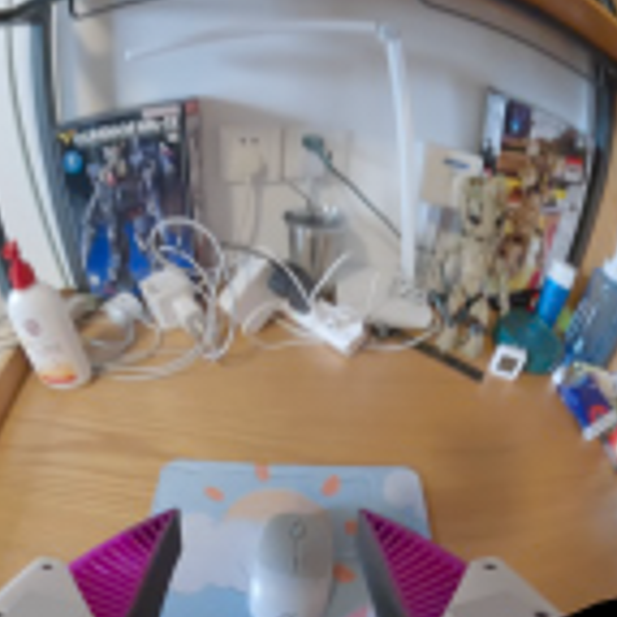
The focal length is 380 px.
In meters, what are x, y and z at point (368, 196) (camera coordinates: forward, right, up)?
(0.561, 0.095, 0.174)

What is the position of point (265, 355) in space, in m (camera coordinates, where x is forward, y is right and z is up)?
(0.477, -0.055, -0.060)

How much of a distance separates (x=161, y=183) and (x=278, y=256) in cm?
23.1

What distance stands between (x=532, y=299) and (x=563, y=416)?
229 millimetres

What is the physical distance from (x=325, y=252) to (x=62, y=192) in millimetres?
396

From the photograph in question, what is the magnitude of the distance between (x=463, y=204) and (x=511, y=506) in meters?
0.38

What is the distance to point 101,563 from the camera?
0.272 ft

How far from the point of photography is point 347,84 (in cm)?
46.3

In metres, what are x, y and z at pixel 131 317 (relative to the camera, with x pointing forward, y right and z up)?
(0.513, -0.257, -0.006)

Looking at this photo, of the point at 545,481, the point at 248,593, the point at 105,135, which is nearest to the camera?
the point at 248,593

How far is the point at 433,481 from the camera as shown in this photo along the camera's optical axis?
0.34 m

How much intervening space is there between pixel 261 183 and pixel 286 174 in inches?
1.60

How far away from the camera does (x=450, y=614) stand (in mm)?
65

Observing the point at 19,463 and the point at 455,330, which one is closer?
the point at 19,463

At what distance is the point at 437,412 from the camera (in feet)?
1.38

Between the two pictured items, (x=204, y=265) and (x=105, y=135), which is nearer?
(x=105, y=135)

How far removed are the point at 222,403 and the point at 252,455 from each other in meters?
0.08

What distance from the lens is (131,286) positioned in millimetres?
539

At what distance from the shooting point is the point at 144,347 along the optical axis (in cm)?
47.4

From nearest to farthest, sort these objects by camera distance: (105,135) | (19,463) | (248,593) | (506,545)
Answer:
(248,593) < (506,545) < (19,463) < (105,135)

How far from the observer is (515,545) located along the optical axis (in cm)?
27.8

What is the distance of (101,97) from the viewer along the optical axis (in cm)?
43.6

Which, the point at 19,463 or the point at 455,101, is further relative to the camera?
the point at 455,101
